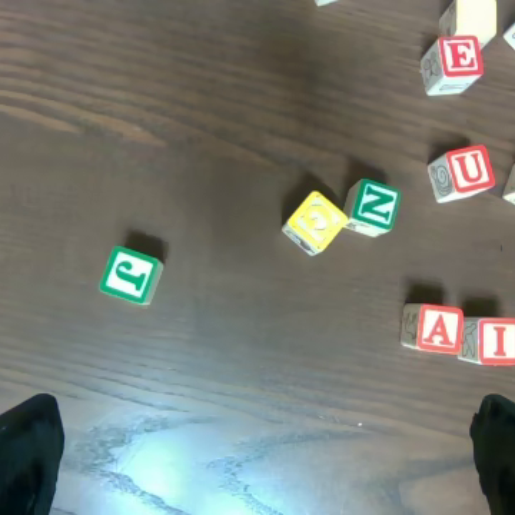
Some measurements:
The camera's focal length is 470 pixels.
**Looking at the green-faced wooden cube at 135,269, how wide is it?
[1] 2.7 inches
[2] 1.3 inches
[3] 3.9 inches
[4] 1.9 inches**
[2]

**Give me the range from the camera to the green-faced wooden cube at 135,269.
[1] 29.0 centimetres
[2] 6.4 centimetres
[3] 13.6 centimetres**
[1]

